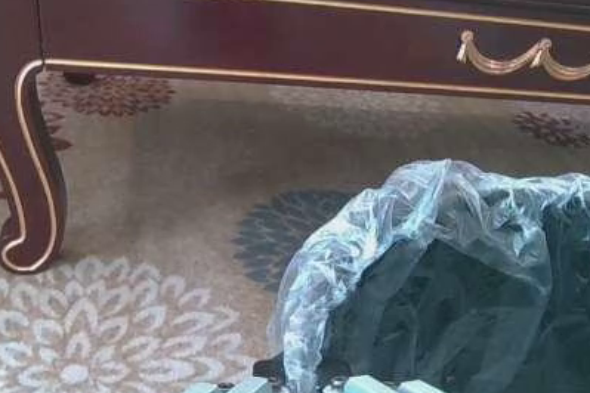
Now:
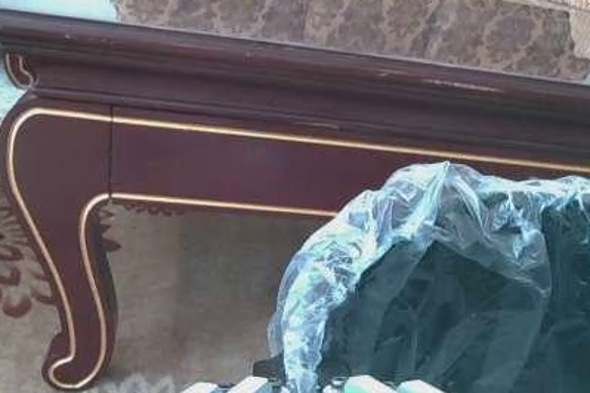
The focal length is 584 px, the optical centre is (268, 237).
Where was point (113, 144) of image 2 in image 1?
[40, 3]
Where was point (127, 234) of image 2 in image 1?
[78, 134]
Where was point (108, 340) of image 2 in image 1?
[58, 218]
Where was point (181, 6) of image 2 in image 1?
out of view
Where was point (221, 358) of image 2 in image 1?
[175, 239]
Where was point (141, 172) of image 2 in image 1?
[72, 34]
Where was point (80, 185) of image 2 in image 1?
[11, 52]
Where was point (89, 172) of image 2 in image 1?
[18, 36]
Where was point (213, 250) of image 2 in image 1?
[165, 145]
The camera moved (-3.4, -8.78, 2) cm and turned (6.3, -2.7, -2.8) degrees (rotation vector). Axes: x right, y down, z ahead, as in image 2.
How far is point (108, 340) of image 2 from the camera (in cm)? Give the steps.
Match in image 1: (58, 218)
Lens distortion: small
Corrected for the turn = (58, 218) rotated by (-6.3, 2.7, 2.8) degrees = (88, 273)
Disparity in y = 273 − 340 = -67 px
Pixels from centre = 273 − 237 = 36 px
Depth = (focal length × move down − pixels from centre × move ahead) / disparity = (584 × (-8.78) − 36 × 2) / (-67) = (-5127.52 − 72) / (-67) = -5199.52 / (-67) = 77.6 cm
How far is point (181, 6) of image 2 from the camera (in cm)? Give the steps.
Match in image 1: out of view, so can't triangulate
Depth ≈ 64.7 cm
